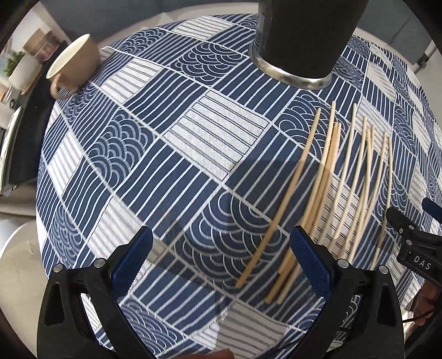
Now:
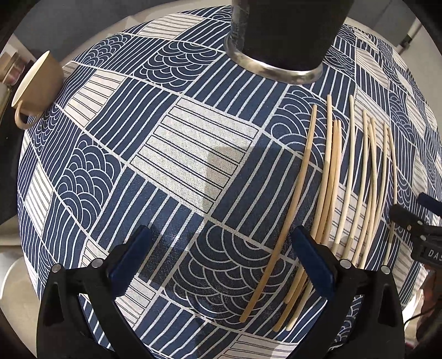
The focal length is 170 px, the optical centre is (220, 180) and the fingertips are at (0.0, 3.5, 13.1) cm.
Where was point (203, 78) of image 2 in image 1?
[229, 76]
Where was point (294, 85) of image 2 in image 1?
[303, 90]
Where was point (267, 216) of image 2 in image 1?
[269, 190]
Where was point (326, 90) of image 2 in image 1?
[331, 97]
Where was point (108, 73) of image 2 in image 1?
[145, 62]
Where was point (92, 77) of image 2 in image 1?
[130, 63]
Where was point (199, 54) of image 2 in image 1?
[227, 56]
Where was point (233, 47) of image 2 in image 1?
[255, 53]
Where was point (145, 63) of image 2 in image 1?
[180, 58]
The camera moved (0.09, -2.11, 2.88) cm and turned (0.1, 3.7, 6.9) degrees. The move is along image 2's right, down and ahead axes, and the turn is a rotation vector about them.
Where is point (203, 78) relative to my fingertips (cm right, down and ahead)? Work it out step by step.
Same point in image 1: (229, 76)
Lens distortion: too large to triangulate
Estimated depth ≈ 13.6 cm
Right of the camera ≈ -1.5 cm
Down from the camera ≈ -9.4 cm
Offset = (right, down, depth) - fingertips = (-1.5, -9.4, 13.6) - (0.0, 3.5, 13.1) = (-1.5, -12.9, 0.5) cm
Between the fingers? no
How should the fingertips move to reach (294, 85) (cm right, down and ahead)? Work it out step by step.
Same point in image 1: (303, 90)
Lens distortion: too large to triangulate
Estimated depth ≈ 13.6 cm
Right of the camera ≈ 7.2 cm
Down from the camera ≈ -9.2 cm
Offset = (right, down, depth) - fingertips = (7.2, -9.2, 13.6) - (0.0, 3.5, 13.1) = (7.2, -12.7, 0.5) cm
Between the fingers? no
